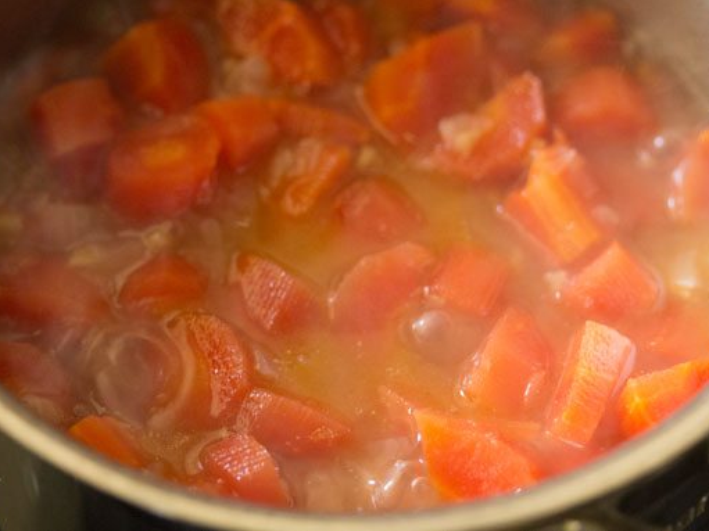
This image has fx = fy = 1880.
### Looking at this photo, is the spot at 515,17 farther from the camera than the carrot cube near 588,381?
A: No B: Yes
B

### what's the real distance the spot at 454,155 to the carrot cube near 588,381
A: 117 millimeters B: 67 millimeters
B

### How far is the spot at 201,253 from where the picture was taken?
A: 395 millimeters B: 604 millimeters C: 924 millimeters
A

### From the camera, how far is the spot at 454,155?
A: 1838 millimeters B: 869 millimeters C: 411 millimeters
C

